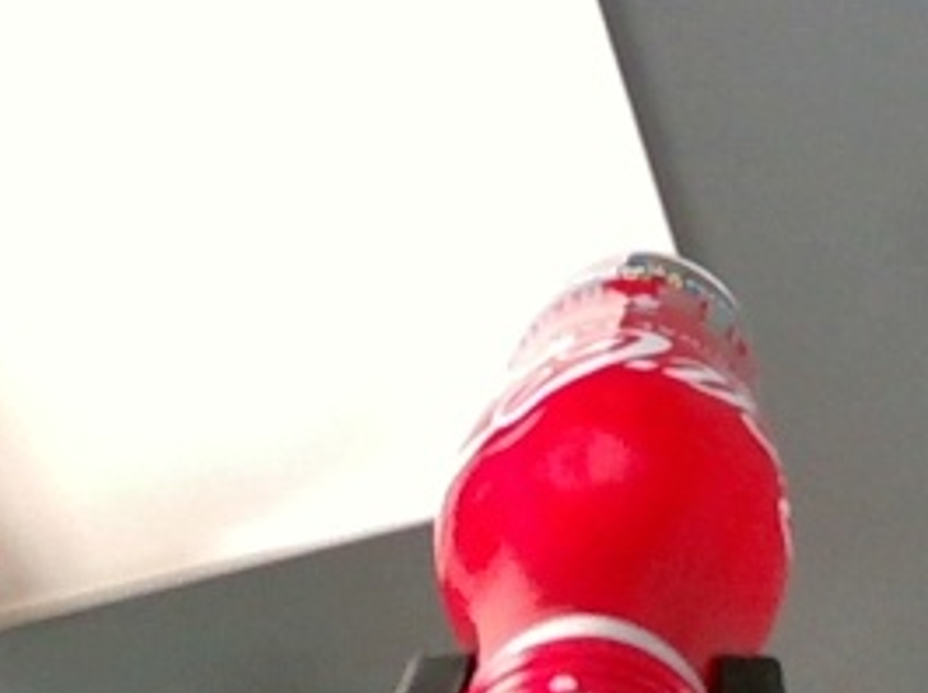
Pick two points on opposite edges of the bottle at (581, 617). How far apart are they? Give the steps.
True size ≈ 4.0 cm
Edges: (449, 617), (775, 617)
Size in the image = 775 − 449 = 326 px
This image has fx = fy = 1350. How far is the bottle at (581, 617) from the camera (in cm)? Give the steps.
Depth = focal length × true size / size in the image = 1350 × 4.0 / 326 = 16.6 cm
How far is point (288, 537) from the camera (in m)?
0.53
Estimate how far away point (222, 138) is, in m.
0.49
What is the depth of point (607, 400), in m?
0.17
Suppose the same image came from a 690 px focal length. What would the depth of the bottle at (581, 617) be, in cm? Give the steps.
Depth = focal length × true size / size in the image = 690 × 4.0 / 326 = 8.5 cm
